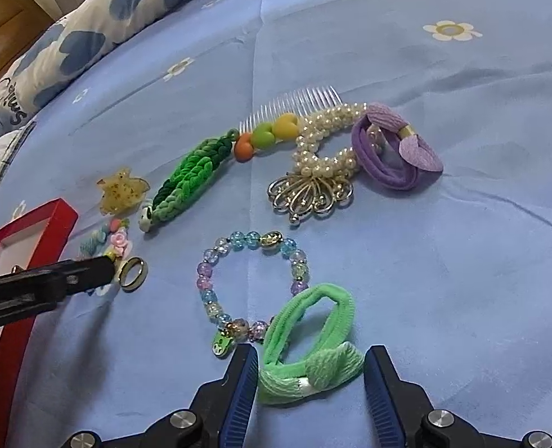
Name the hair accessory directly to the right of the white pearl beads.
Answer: The purple hair tie
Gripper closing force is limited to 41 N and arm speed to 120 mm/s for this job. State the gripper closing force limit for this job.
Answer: 41 N
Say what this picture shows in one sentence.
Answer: A gripper reaches over a blue flowered cloth where hair ties, a beaded bracelet, a ring and other small accessories are laid out.
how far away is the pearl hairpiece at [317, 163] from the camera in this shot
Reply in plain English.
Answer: The depth is 19.1 cm.
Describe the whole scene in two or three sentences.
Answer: Hair accessories and jewelry are spread on a light blue cloth with a daisy pattern, including a green hair tie, a purple hair tie, a beaded bracelet, a pearl hair tie and a clear comb. Black gripper fingers are at the bottom around the green hair tie, and another dark, blurry part comes in from the left. A red-edged object is at the left side, and a patterned fabric item is in the upper left corner.
